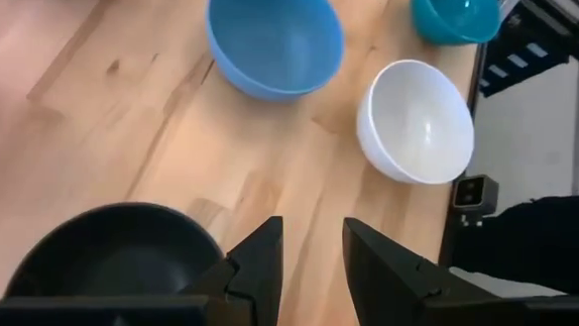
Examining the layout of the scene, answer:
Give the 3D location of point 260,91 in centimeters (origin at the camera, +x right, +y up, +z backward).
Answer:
(-2.8, 6.9, -31.8)

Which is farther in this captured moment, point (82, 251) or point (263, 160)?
point (263, 160)

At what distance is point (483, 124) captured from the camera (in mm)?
1821

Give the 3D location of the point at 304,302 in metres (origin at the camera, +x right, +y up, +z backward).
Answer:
(0.015, -0.150, -0.346)

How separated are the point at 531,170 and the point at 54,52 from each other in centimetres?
225.9

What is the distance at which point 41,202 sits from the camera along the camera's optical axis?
0.926 ft

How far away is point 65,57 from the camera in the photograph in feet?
1.05

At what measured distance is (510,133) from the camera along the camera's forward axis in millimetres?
1894

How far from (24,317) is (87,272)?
0.27 meters

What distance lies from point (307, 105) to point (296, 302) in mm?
229

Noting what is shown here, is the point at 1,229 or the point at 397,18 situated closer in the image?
the point at 1,229

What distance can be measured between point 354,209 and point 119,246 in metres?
0.26

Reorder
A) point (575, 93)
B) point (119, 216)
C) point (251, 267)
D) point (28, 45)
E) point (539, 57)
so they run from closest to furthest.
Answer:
point (251, 267)
point (119, 216)
point (28, 45)
point (539, 57)
point (575, 93)

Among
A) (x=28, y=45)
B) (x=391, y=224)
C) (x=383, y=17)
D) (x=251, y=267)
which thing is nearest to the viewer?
(x=251, y=267)

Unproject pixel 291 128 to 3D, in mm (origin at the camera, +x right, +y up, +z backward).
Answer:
(1, 40, -391)

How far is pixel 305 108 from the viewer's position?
406 millimetres

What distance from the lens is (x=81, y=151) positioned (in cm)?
30.4

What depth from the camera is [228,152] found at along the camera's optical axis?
14.01 inches

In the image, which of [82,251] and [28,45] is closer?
[82,251]

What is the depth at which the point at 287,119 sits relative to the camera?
1.290ft

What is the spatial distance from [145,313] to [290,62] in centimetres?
39.0

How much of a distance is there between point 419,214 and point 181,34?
367 mm

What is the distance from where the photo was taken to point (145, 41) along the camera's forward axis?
35.3 cm
